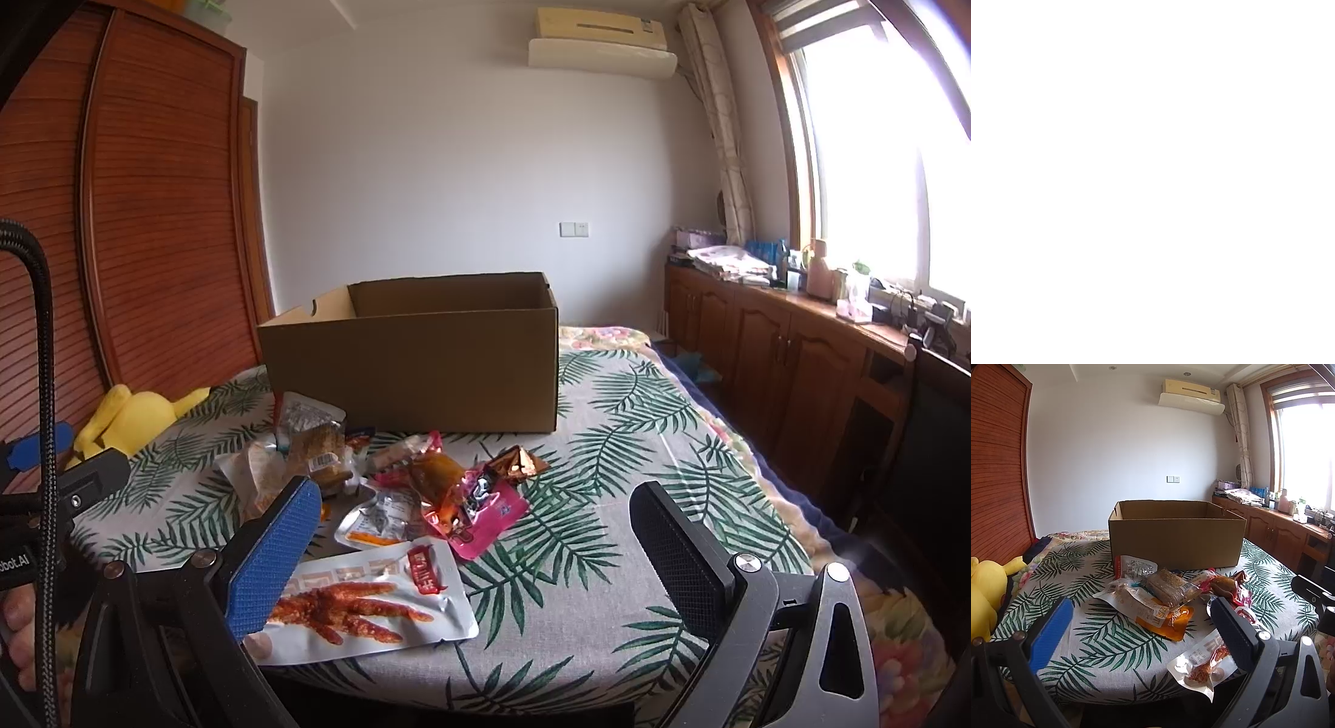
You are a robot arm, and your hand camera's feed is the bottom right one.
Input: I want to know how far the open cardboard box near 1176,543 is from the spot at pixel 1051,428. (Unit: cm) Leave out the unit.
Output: 225.8
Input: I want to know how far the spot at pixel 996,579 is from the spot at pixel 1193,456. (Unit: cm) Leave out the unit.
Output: 231.5
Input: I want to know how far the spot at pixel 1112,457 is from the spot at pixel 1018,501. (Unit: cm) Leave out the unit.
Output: 130.0
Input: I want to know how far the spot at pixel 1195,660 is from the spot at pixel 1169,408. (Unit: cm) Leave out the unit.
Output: 243.6
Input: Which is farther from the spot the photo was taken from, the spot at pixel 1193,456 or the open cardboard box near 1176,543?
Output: spot at pixel 1193,456
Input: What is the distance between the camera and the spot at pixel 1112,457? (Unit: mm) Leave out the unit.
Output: 1843
